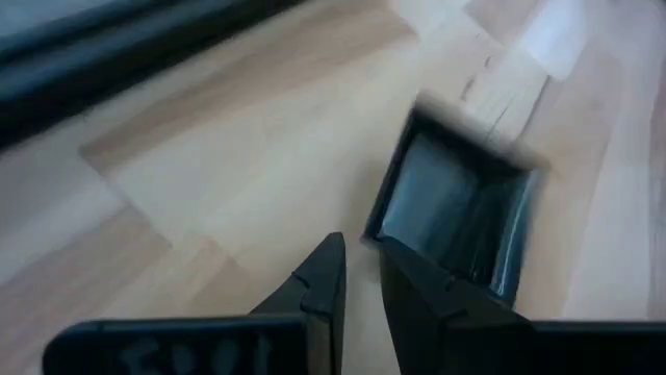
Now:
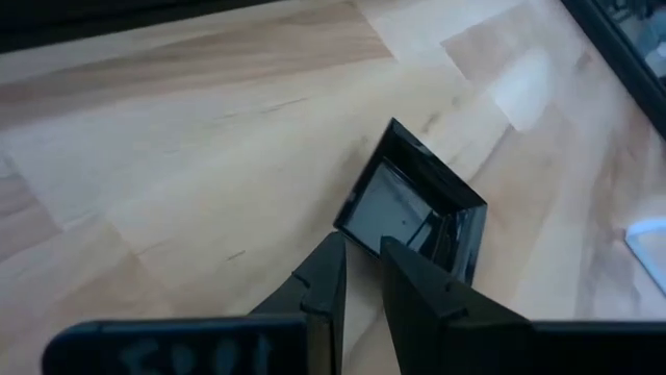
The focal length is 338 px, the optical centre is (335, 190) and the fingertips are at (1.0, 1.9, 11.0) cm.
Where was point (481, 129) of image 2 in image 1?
[519, 85]
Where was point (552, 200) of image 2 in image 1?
[606, 142]
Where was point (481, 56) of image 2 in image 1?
[505, 11]
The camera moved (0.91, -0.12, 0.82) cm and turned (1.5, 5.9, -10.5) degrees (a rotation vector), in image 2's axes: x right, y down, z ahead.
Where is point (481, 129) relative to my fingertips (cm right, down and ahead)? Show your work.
Match in image 1: (519, 85)
Lens distortion: small
Corrected for the turn = (519, 85) rotated by (-1.5, -5.9, 10.5) degrees = (489, 130)
Parallax in x = 489 - 481 = 8 px, too small to triangulate
Depth by eye ~ 20.7 cm
Right of the camera = (x - centre x) * depth / focal length = (481 - 335) * 20.7 / 338 = 8.9 cm
Down from the camera = (y - centre y) * depth / focal length = (129 - 190) * 20.7 / 338 = -3.7 cm
From the fingertips = (right, down, depth) - fingertips = (8.9, -3.7, 20.7) - (1.0, 1.9, 11.0) = (7.9, -5.6, 9.7) cm
Is that point where the fingertips would close? no
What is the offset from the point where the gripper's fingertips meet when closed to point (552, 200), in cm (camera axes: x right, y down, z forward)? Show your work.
Match in image 1: (606, 142)
Lens distortion: small
Corrected for the turn = (606, 142) rotated by (-1.5, -5.9, 10.5) degrees = (556, 197)
Parallax in x = 556 - 552 = 4 px, too small to triangulate
Depth by eye ~ 22.2 cm
Right of the camera = (x - centre x) * depth / focal length = (552 - 335) * 22.2 / 338 = 14.3 cm
Down from the camera = (y - centre y) * depth / focal length = (200 - 190) * 22.2 / 338 = 0.7 cm
From the fingertips = (right, down, depth) - fingertips = (14.3, 0.7, 22.2) - (1.0, 1.9, 11.0) = (13.3, -1.2, 11.2) cm
Is that point where the fingertips would close? no
